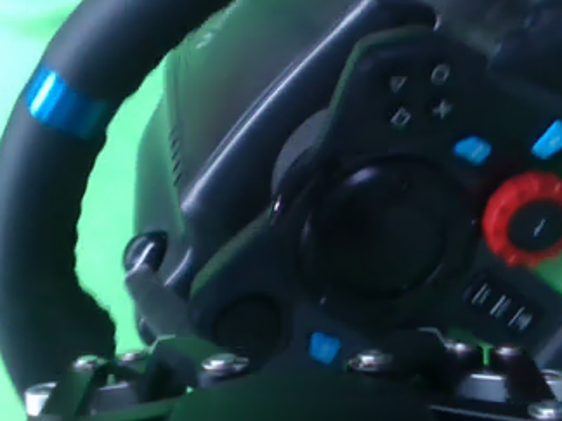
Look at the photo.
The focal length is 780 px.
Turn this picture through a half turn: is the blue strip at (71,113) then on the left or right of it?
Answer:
right
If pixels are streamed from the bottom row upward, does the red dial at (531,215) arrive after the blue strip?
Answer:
no
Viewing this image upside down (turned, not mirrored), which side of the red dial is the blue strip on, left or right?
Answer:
right
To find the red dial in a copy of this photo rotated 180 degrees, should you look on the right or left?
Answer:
left
